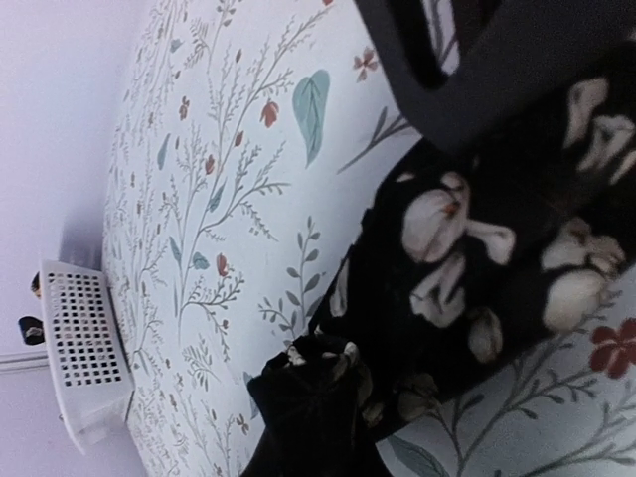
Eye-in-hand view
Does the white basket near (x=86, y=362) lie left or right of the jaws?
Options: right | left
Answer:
left
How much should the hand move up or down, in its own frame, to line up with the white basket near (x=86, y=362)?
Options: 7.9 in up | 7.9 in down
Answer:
7.9 in down
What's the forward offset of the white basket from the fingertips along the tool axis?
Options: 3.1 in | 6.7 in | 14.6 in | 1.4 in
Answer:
6.7 in
